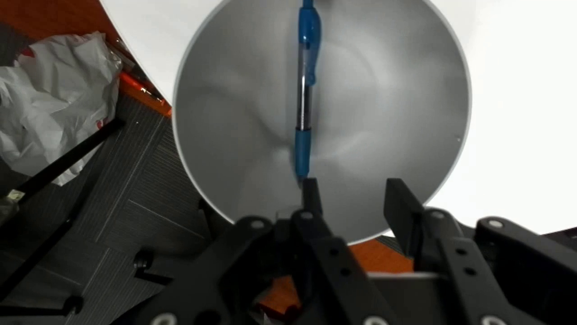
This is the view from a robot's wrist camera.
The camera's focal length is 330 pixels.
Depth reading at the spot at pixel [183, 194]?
Its depth is about 116.5 centimeters.
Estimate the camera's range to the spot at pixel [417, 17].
Roughly 18.2 centimeters.
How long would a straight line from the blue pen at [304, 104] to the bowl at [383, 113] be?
Roughly 6.5 centimeters.
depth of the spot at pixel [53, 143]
The spot at pixel [53, 143] sits about 81.7 centimeters away.
